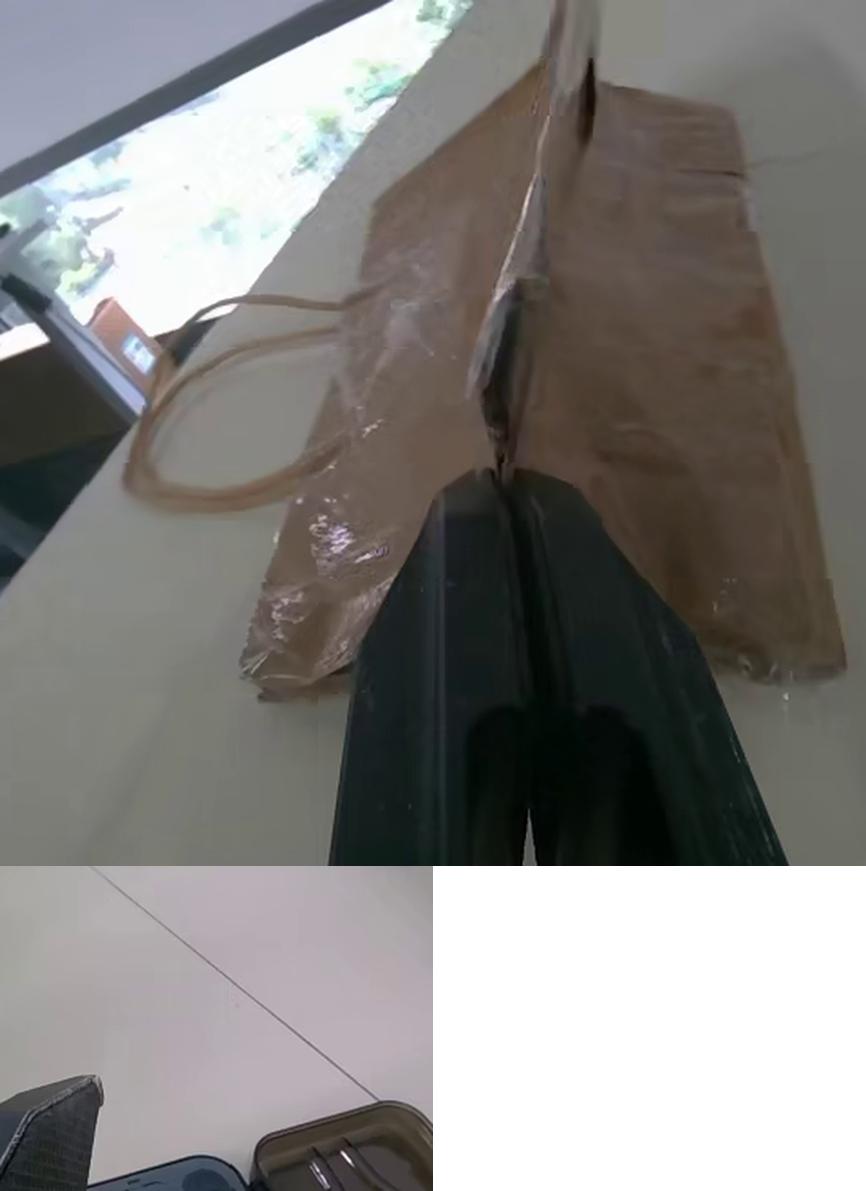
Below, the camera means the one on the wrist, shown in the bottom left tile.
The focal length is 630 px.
The real-world distance between the spot at pixel (285, 1009) and the spot at pixel (139, 884) is approximately 14.9 cm.
The real-world distance between the spot at pixel (72, 895) and the spot at pixel (395, 1161) is approximately 25.2 cm.
The real-world distance between the spot at pixel (422, 1158) and the spot at pixel (231, 1051) is approximately 9.7 cm.
Comparing the spot at pixel (139, 884) and the spot at pixel (285, 1009), the more distant object is the spot at pixel (139, 884).
The distance between the camera and the spot at pixel (72, 895) comes out to 38.8 cm.
In the comparison between the spot at pixel (395, 1161) and the spot at pixel (231, 1051), the closer to the camera is the spot at pixel (395, 1161).
From the viewpoint of this photo, the spot at pixel (422, 1158) is 24.6 cm away.
The distance between the camera and the spot at pixel (174, 1147) comes out to 23.8 cm.
